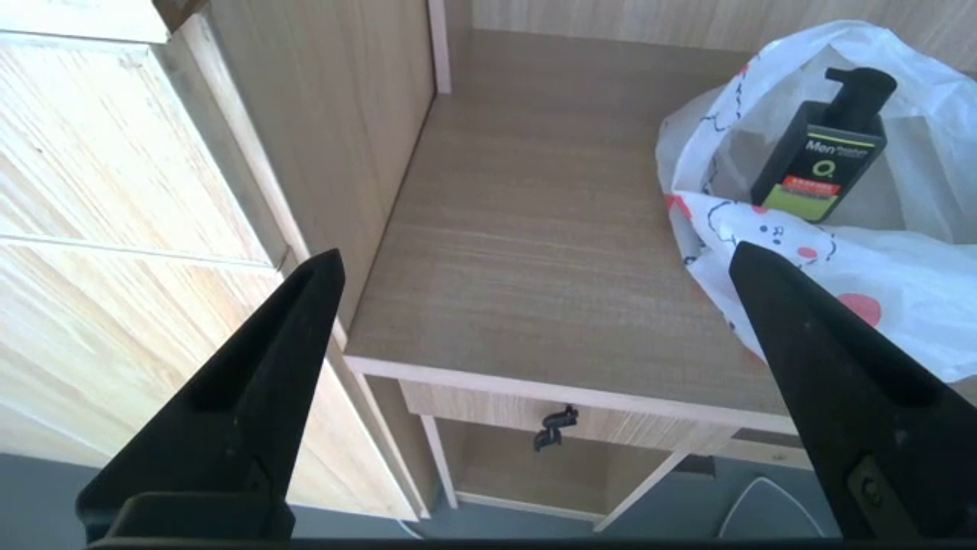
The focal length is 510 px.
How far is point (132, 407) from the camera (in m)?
0.544
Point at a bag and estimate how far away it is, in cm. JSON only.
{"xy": [916, 291], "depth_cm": 30.7}
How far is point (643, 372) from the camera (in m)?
0.372
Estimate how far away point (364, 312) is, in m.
0.399
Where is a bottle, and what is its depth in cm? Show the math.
Pixel: (826, 145)
Edge pixels: (791, 120), (866, 170)
Span in pixels = √((866 - 791)² + (170 - 120)²) = 90 px
Actual span ≈ 7.0 cm
Distance from the camera = focal length · actual span / span in pixels = 510 · 7.0 / 90 = 39.7 cm
